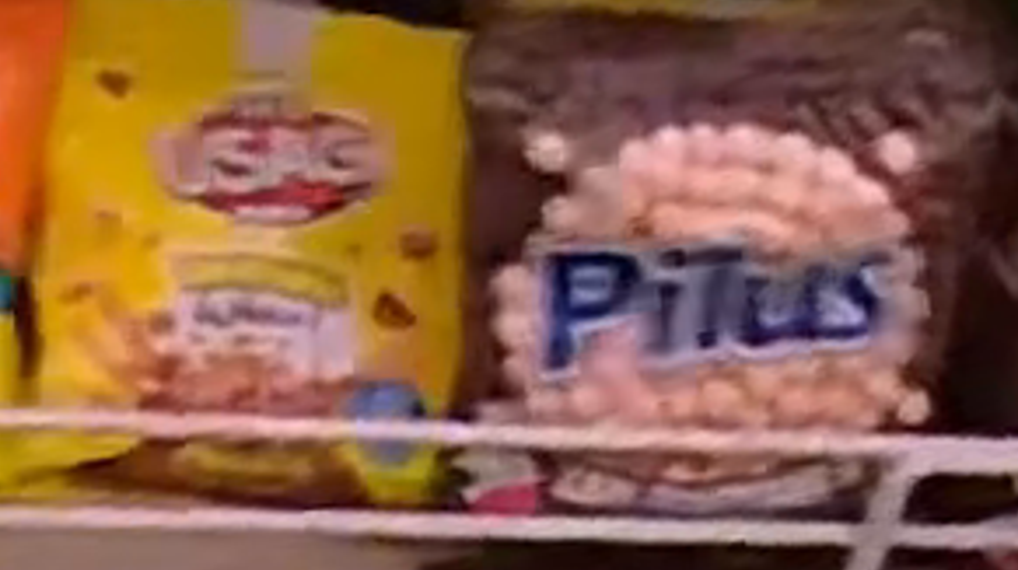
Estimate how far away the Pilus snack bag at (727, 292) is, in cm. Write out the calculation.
Edge pixels: (471, 241), (969, 241)
Real span ≈ 9.1 cm
Apparent span = 969 − 471 = 498 px
Focal length ≈ 2270 px
Depth = focal length × real span / apparent span = 2270 × 9.1 / 498 = 41.5 cm
